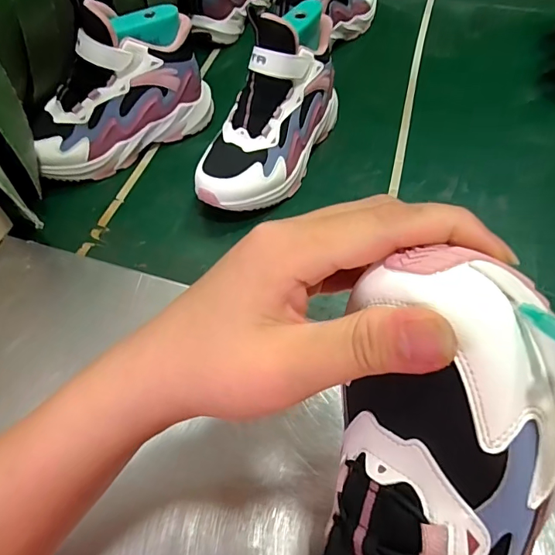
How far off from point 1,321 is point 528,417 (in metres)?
0.435

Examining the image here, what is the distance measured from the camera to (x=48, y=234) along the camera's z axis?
507mm

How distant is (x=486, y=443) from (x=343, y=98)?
0.593 meters

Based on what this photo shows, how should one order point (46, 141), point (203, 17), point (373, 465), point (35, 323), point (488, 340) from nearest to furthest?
1. point (488, 340)
2. point (373, 465)
3. point (35, 323)
4. point (46, 141)
5. point (203, 17)

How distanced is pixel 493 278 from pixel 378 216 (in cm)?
4.2

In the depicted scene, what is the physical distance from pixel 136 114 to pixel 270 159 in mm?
179

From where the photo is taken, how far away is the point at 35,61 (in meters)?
0.498

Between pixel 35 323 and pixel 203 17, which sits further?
pixel 203 17

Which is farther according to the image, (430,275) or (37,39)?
(37,39)

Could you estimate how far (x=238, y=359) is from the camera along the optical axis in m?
0.156

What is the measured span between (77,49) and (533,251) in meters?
0.543

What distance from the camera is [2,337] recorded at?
42.0 cm

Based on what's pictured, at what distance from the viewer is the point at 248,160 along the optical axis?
1.625 ft

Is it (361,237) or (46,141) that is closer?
(361,237)

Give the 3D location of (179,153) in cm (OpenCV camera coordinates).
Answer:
(-12.9, -16.2, 59.5)

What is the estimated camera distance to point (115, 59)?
1.664 ft

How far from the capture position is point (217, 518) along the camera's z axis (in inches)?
12.64

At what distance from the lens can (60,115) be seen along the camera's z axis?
52.4 centimetres

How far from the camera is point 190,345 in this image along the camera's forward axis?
163 millimetres

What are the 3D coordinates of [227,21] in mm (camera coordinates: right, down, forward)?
(-77, -392, 694)

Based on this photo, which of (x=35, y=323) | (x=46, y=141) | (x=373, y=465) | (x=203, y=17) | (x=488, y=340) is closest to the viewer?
(x=488, y=340)

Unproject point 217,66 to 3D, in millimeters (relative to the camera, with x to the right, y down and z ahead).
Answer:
(-96, -341, 733)

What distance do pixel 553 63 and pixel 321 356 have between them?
0.761m
